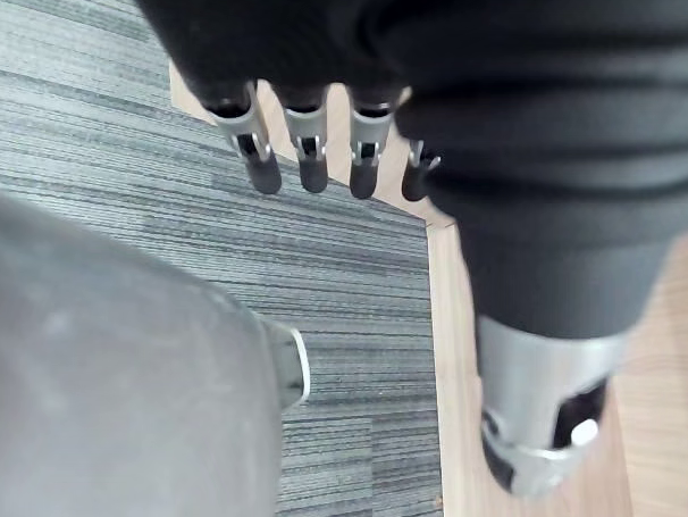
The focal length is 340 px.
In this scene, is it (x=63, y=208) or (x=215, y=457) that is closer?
(x=215, y=457)

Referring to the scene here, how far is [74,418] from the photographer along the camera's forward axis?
71mm

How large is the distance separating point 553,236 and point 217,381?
0.321 feet

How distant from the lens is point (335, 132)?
1.282 ft

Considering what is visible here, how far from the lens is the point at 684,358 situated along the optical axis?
0.505m

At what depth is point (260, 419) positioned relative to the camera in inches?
4.58

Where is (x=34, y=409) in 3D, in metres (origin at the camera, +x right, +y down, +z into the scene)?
(-0.060, 0.029, 0.067)

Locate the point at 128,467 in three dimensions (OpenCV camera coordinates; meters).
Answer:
(-0.047, 0.045, 0.075)

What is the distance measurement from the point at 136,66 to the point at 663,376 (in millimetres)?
900

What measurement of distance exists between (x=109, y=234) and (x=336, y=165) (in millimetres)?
282

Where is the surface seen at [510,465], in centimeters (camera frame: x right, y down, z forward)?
(3.2, 3.9, 6.3)

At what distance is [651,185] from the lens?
40mm

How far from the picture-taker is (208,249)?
1.467ft

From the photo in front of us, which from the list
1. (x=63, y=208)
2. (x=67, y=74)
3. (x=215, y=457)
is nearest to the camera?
(x=215, y=457)

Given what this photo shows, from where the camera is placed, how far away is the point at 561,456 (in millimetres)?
60

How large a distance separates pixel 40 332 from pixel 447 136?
9.1cm

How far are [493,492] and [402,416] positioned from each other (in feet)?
0.500

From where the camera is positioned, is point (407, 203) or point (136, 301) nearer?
point (136, 301)

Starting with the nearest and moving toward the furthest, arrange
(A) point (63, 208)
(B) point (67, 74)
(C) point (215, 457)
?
1. (C) point (215, 457)
2. (A) point (63, 208)
3. (B) point (67, 74)

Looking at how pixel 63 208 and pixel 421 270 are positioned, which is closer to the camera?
pixel 63 208

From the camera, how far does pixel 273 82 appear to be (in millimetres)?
68

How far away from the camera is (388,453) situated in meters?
0.474

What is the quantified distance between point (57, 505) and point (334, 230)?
1.545 ft
